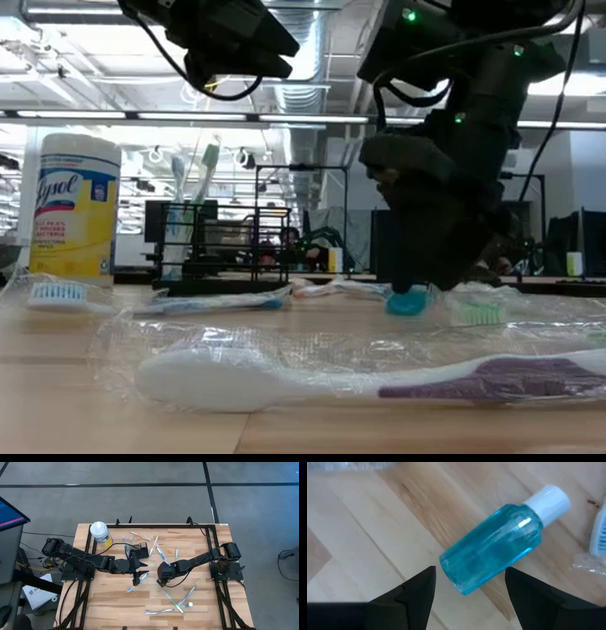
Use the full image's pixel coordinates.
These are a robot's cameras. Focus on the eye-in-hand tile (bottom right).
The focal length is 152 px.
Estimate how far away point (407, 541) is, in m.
0.130
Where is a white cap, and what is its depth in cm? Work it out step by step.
Pixel: (548, 504)
Opposite edges: (539, 491), (559, 516)
Span in the image = sqrt((559 - 539)**2 + (516 - 491)**2) = 32 px
Actual span ~ 2.2 cm
Depth = focal length * actual span / span in the image = 152 * 2.2 / 32 = 10.5 cm
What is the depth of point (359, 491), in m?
0.136
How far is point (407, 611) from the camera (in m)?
0.060
